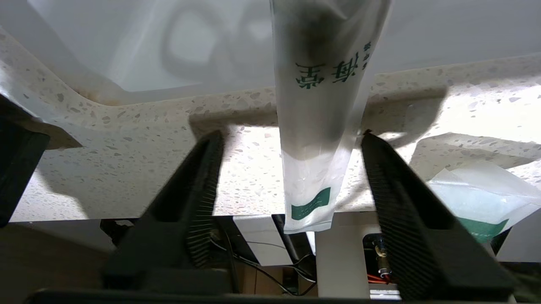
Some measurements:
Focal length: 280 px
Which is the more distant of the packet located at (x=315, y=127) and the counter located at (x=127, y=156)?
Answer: counter
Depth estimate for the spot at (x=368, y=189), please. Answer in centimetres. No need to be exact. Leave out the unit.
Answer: 18
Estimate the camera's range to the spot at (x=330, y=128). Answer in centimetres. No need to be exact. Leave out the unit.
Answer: 11
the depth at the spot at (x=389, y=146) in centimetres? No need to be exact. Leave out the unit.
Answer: 11
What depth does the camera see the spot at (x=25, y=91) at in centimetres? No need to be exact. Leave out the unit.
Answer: 12
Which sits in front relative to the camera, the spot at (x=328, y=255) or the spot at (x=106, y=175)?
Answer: spot at (x=106, y=175)
